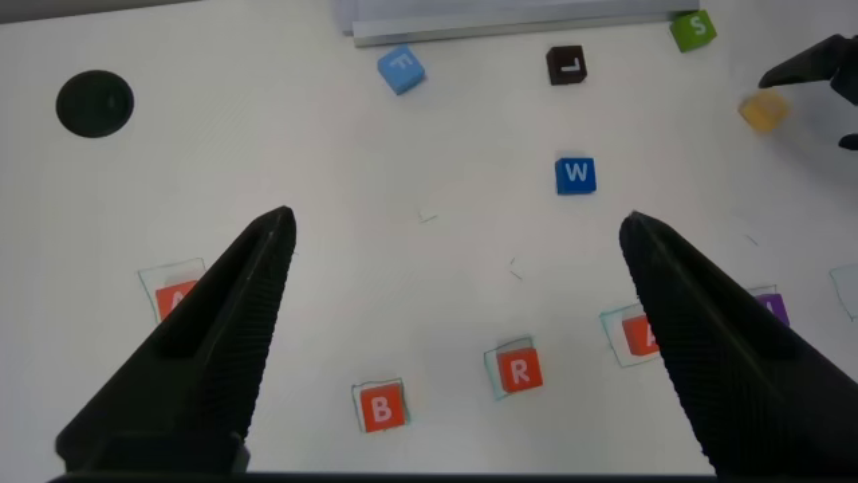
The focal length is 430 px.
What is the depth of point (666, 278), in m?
0.10
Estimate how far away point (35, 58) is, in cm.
35.0
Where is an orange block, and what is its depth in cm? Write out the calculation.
Location: (516, 361)
Opposite edges: (515, 350), (523, 389)
Size in the image = √((523 - 515)² + (389 - 350)²) = 40 px
True size ≈ 3.1 cm
Depth = focal length · true size / size in the image = 430 · 3.1 / 40 = 33.3 cm
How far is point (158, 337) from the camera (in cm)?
7.8
